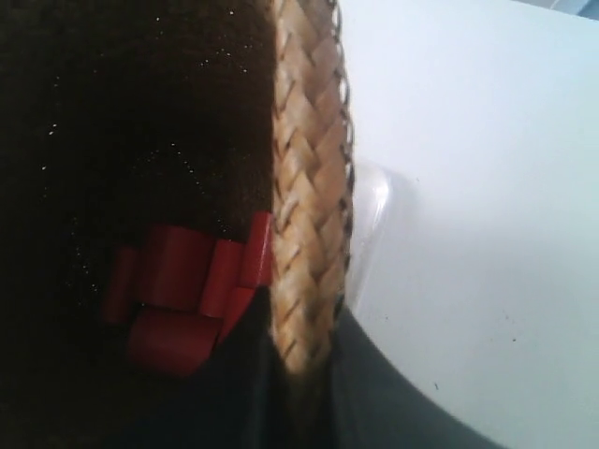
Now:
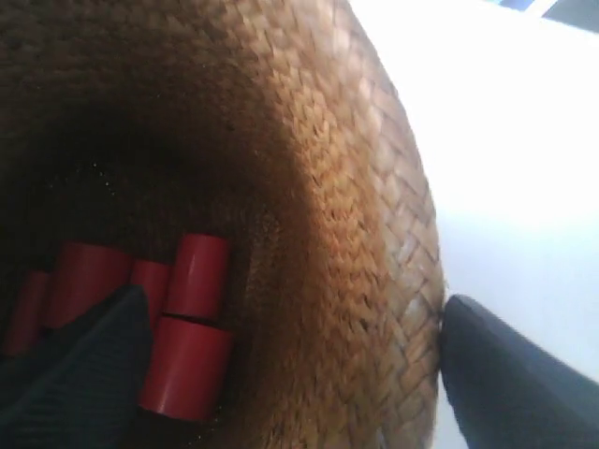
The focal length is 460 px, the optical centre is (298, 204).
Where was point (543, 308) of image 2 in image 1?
out of view
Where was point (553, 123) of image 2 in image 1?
out of view
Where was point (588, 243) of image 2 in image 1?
out of view
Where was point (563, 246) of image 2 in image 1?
out of view
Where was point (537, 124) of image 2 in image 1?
out of view
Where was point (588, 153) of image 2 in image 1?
out of view
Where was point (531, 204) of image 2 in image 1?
out of view
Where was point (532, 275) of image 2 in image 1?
out of view
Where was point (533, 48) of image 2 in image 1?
out of view
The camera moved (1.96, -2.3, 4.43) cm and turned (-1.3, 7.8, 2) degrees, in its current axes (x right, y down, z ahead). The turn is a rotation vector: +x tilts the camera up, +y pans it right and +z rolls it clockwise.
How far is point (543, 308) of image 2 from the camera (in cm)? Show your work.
Same point in image 1: out of view, so can't triangulate
Estimated depth ≈ 37.9 cm
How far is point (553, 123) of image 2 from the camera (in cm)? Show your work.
Same point in image 1: out of view, so can't triangulate
Estimated depth ≈ 42.8 cm
